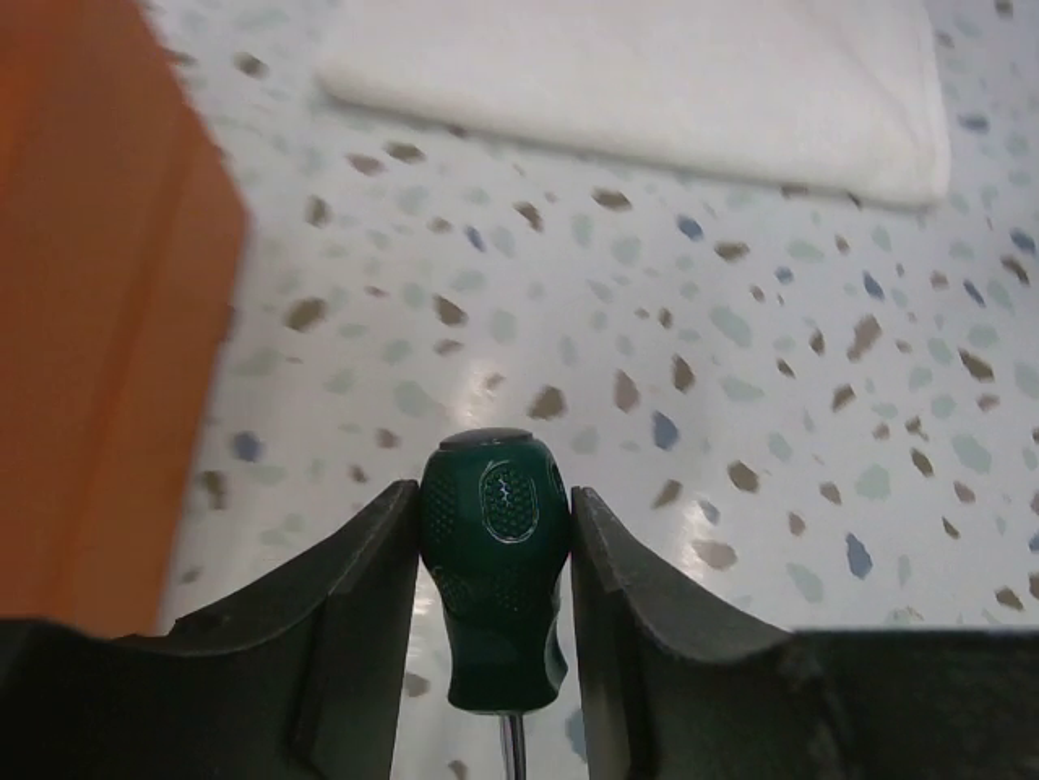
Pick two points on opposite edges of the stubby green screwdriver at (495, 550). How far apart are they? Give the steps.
True span ≈ 6.0 cm
Opposite edges: (495, 429), (495, 714)
Span in the image = 714 - 429 = 285 px
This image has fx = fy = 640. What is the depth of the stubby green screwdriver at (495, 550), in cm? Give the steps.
Depth = focal length × true span / span in the image = 640 × 6.0 / 285 = 13.5 cm
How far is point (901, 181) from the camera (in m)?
0.358
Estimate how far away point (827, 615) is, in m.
0.274
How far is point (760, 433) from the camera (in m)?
0.305
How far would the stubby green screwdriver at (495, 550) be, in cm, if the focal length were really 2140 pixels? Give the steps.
Depth = focal length × true span / span in the image = 2140 × 6.0 / 285 = 45.1 cm
